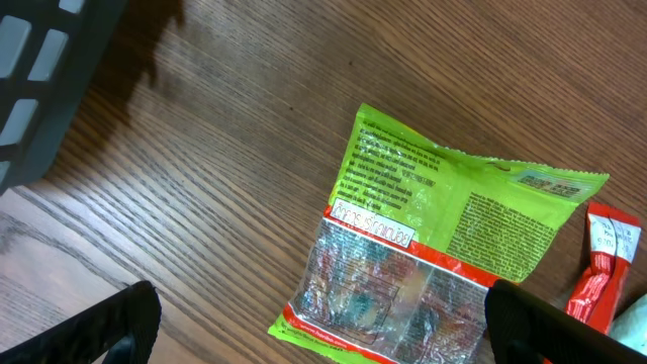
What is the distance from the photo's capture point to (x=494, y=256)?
0.635 feet

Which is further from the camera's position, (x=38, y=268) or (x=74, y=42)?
(x=38, y=268)

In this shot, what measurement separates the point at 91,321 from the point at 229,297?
16.7 cm

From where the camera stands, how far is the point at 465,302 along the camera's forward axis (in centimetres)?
19.3

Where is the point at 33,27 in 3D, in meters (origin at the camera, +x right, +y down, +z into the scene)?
(-0.128, -0.068, 0.143)

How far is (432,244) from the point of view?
0.191m

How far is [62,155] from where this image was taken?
0.217 m

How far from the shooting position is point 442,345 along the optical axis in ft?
0.645

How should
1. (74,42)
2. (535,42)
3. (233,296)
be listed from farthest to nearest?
(233,296) → (535,42) → (74,42)

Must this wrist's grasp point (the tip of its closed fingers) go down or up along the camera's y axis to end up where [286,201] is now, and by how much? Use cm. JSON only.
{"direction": "up", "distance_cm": 2.1}

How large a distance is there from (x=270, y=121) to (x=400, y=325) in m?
0.149

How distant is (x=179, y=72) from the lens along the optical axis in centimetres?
20.6

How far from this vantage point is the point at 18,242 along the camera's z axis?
0.229m

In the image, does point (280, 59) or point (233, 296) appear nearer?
point (280, 59)

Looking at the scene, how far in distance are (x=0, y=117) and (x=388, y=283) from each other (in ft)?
0.703

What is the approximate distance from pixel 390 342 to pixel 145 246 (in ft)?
0.575

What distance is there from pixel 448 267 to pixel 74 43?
240mm

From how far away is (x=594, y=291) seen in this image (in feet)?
0.660

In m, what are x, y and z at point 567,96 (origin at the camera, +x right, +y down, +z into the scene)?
(0.150, -0.053, 0.201)

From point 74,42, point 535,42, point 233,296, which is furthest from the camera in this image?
point 233,296

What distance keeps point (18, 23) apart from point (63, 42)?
25 millimetres

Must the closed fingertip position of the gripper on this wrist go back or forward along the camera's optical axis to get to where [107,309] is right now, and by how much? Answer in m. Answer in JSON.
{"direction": "back", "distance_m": 0.020}

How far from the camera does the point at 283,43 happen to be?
0.201 metres

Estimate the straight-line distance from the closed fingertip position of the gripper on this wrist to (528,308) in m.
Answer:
0.052

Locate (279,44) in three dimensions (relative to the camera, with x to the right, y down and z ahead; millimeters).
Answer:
(-28, -85, 201)

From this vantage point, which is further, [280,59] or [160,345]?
[160,345]

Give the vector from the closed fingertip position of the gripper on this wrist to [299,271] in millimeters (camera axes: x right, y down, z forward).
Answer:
(-17, 27, 129)
